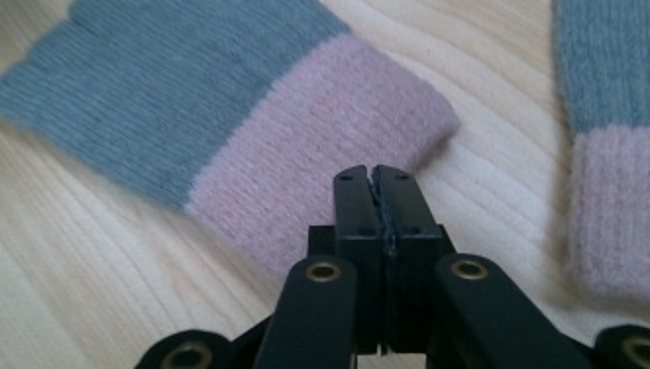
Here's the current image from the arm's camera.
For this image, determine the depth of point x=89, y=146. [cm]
15.0 cm
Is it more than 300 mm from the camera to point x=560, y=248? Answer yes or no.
No
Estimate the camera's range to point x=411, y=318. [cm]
7.7 cm
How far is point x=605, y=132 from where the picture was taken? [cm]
13.1 cm
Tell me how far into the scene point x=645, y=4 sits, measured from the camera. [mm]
148 mm
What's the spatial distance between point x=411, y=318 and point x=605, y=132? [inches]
3.9 in
